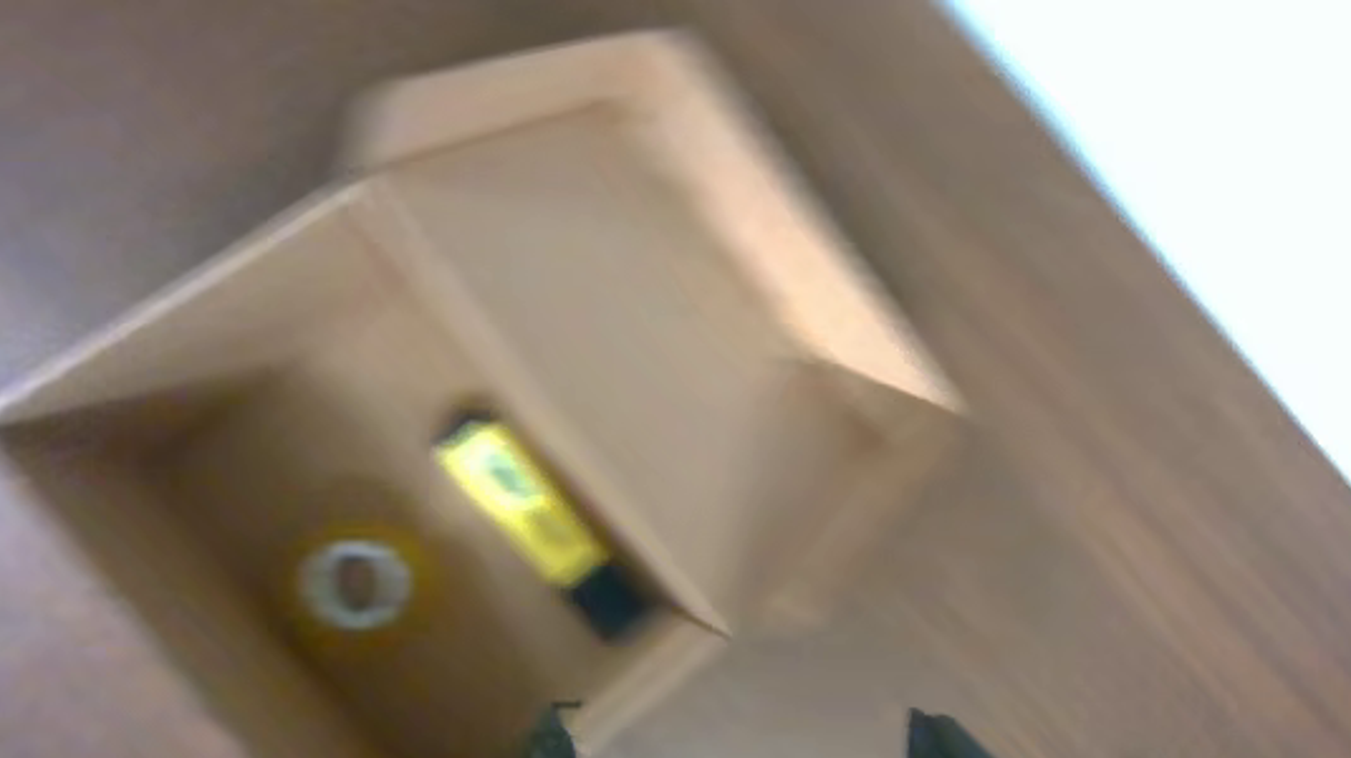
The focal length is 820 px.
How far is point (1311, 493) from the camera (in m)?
0.453
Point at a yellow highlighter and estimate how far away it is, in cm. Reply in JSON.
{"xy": [486, 458], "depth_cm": 34.8}
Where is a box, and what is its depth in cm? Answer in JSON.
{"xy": [569, 264], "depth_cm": 30.3}
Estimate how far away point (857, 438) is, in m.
0.360
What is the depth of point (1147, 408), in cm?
43.5
